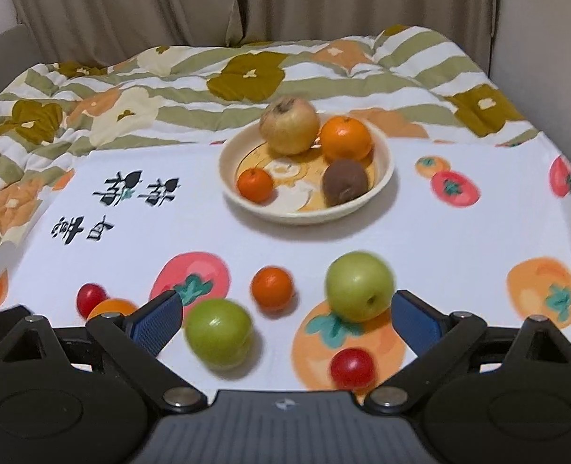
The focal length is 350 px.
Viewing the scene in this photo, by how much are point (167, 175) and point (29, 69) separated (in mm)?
1224

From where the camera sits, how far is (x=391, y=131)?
73.9 centimetres

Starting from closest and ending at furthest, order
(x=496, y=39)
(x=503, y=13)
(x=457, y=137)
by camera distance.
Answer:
(x=457, y=137) → (x=503, y=13) → (x=496, y=39)

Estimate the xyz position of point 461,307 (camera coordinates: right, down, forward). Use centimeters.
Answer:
(14.9, 6.5, 26.8)

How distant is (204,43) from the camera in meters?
1.227

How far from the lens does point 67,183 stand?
1.470ft

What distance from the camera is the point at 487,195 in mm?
353

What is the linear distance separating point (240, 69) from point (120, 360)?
1.093m

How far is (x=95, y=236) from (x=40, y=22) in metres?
1.600

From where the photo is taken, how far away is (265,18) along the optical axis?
118.7 centimetres

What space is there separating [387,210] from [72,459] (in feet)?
1.146

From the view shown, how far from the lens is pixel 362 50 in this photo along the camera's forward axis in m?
1.103

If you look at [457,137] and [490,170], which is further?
[457,137]

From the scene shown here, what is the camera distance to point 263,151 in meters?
0.434

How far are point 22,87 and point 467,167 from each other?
1.486m

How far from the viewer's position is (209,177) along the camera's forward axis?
420mm

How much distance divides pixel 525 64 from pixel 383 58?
0.532 metres

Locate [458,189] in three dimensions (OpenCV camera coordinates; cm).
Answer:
(19.7, -4.7, 36.5)

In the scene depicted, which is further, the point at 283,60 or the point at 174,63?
the point at 174,63

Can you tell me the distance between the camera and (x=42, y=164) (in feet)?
2.788

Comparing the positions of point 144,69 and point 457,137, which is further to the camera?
point 144,69

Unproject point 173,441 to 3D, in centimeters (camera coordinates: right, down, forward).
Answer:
(-1.7, 3.3, 4.6)

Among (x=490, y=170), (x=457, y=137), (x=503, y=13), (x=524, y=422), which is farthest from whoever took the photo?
(x=503, y=13)
